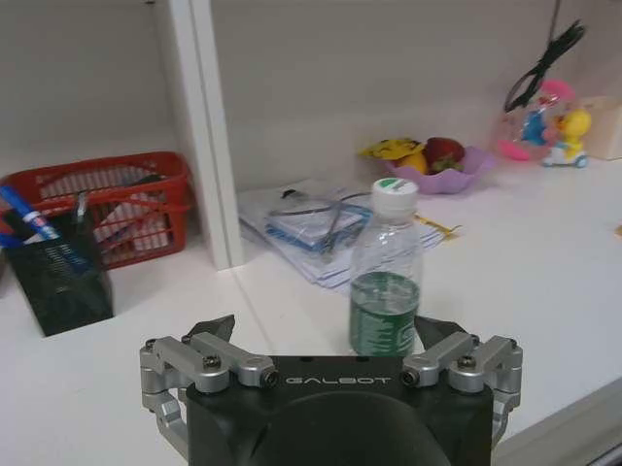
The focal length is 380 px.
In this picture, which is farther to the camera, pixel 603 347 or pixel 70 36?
pixel 70 36

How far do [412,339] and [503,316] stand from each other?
0.150 metres

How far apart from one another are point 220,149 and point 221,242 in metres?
0.117

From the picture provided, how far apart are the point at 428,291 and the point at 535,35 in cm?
70.7

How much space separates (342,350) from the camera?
14.01 inches

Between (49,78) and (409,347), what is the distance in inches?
21.91

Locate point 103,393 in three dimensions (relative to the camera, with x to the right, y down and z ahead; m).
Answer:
(-0.171, 0.134, 0.321)

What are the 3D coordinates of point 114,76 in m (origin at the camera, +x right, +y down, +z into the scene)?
(-0.267, -0.227, 0.530)

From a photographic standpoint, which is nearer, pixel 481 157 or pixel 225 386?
pixel 225 386

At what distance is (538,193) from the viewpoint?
665 mm

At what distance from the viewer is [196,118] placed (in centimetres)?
39.3

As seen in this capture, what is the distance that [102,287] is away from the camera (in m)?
0.393

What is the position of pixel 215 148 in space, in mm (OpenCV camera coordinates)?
(-97, -97, 414)

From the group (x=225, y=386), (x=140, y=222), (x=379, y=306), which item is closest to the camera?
(x=225, y=386)

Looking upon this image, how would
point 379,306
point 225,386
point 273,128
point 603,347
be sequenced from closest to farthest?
point 225,386, point 379,306, point 603,347, point 273,128

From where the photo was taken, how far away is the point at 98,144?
560mm

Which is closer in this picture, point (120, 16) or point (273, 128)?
point (120, 16)

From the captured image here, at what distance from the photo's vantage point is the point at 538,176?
74.1 centimetres

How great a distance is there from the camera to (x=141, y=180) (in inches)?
23.06

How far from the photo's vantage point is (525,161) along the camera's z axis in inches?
32.22

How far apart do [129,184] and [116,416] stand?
390 millimetres

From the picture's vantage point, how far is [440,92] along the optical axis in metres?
0.766

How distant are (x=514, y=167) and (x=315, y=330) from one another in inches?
24.95
